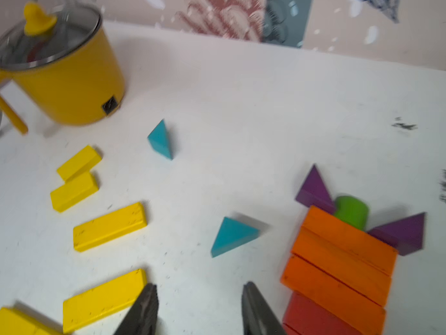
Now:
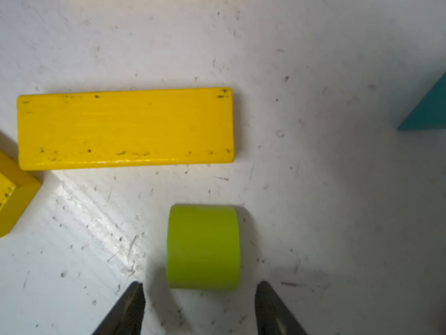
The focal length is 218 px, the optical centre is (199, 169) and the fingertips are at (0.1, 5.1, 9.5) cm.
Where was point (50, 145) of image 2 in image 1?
[75, 317]
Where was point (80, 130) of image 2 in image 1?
[86, 306]
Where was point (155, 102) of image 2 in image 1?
[114, 283]
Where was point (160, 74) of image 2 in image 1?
[117, 270]
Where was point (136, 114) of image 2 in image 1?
[107, 291]
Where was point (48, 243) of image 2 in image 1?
out of view
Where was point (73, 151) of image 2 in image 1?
[84, 316]
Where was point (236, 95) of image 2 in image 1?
[146, 268]
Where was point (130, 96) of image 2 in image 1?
[104, 285]
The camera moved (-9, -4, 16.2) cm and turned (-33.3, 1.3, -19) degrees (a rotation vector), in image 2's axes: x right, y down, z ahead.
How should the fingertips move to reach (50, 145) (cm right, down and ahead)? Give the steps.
Same point in image 1: (75, 317)
Lens distortion: small, but non-square pixels can throw off triangulation
Depth by eye ~ 8.8 cm
Right of the camera = (x - centre x) * depth / focal length = (50 - 199) * 8.8 / 218 = -6.0 cm
Down from the camera = (y - centre y) * depth / focal length = (145 - 169) * 8.8 / 218 = -1.0 cm
Offset = (right, down, depth) - fingertips = (-6.0, -1.0, 8.8) - (0.1, 5.1, 9.5) = (-6.1, -6.1, -0.7) cm
Between the fingers? no
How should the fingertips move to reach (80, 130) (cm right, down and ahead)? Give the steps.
Same point in image 1: (86, 306)
Lens distortion: small
Corrected for the turn = (86, 306) rotated by (33.3, -1.3, 19) degrees = (78, 129)
Shift in x = 78 - 80 = -2 px, too small to triangulate
Depth by eye ~ 8.8 cm
Right of the camera = (x - centre x) * depth / focal length = (80 - 199) * 8.8 / 218 = -4.8 cm
Down from the camera = (y - centre y) * depth / focal length = (130 - 169) * 8.8 / 218 = -1.6 cm
Offset = (right, down, depth) - fingertips = (-4.8, -1.6, 8.8) - (0.1, 5.1, 9.5) = (-4.9, -6.7, -0.7) cm
Between the fingers? no
